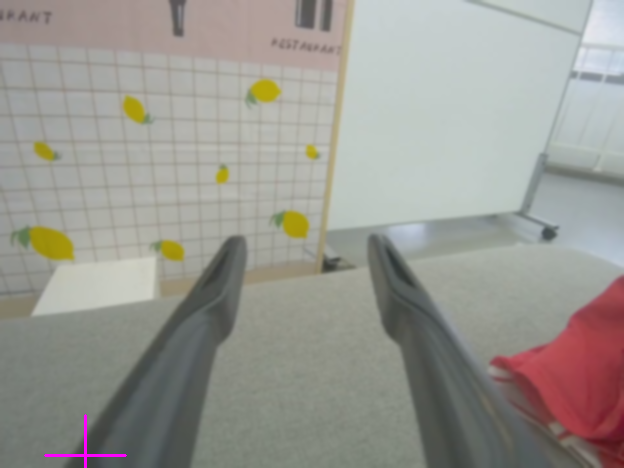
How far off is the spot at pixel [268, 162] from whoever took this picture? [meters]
The camera is 0.809 metres from the spot at pixel [268, 162].
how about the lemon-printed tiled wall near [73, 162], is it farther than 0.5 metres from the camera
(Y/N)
Y
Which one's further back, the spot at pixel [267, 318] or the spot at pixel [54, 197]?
The farther one is the spot at pixel [54, 197].
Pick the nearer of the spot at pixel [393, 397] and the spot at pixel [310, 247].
I'd say the spot at pixel [393, 397].
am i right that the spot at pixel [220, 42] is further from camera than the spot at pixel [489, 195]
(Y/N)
N
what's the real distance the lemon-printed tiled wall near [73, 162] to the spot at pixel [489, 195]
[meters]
Best guess: 1.547 metres.
